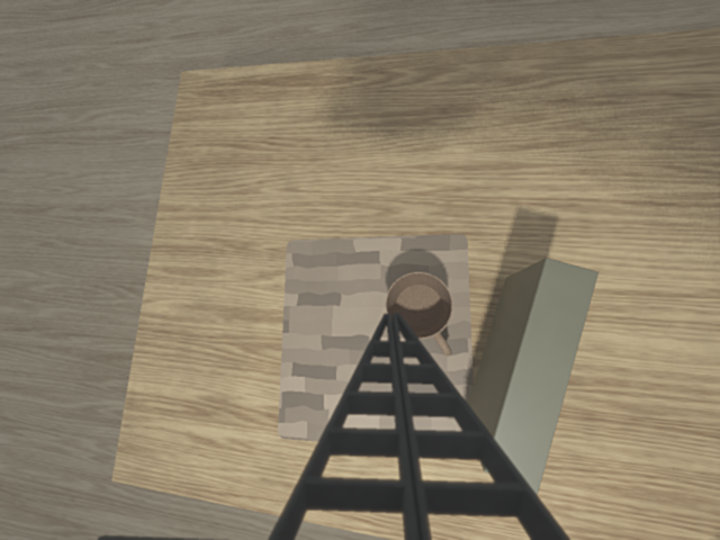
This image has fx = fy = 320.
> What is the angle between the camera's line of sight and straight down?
about 14 deg
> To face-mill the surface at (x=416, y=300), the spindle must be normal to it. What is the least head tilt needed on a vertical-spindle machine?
about 0 deg
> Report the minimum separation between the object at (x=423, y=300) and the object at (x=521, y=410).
about 42 mm
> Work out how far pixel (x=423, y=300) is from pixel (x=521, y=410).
about 196 mm
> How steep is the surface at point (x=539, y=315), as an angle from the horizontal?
about 0 deg
